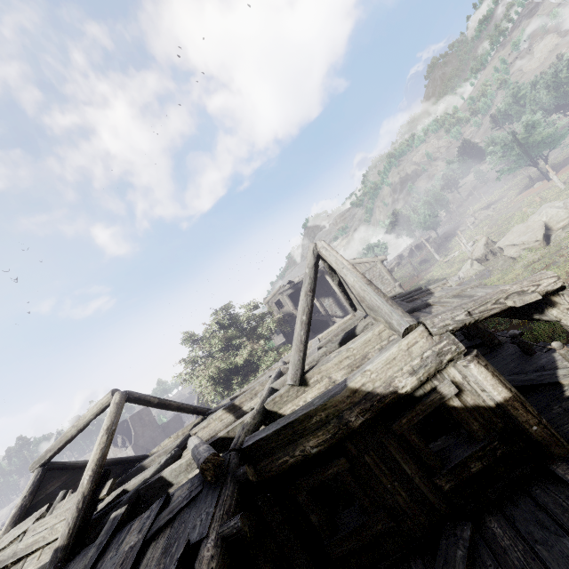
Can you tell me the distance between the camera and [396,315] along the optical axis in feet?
18.6

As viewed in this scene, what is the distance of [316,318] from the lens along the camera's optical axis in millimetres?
27672

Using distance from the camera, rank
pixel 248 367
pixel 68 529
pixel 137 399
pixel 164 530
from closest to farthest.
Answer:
pixel 164 530
pixel 68 529
pixel 137 399
pixel 248 367

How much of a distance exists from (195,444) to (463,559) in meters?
5.65

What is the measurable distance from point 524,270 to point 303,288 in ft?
48.1

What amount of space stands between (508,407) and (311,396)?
14.5 ft

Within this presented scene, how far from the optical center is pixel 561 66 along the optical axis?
5662 centimetres

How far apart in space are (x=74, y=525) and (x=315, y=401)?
672cm

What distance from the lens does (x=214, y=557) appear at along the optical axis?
3.80 m

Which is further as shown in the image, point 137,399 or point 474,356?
point 137,399

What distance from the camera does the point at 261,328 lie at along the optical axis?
2327 cm

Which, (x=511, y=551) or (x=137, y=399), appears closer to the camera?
(x=511, y=551)

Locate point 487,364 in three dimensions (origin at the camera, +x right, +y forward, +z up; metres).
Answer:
(3.65, 5.11, -1.43)

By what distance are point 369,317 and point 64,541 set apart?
31.9 feet

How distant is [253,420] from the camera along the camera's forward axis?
7.25 m

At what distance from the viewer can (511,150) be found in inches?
1679

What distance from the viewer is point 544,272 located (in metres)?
5.26

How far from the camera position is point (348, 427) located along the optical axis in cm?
532

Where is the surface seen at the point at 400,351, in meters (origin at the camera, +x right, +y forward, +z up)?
(2.19, 5.37, -1.27)

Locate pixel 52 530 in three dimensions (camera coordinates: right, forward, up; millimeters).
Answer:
(-6036, 7414, -6406)

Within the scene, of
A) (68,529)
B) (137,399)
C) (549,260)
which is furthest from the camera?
(549,260)

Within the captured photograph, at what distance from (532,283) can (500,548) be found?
4292 mm
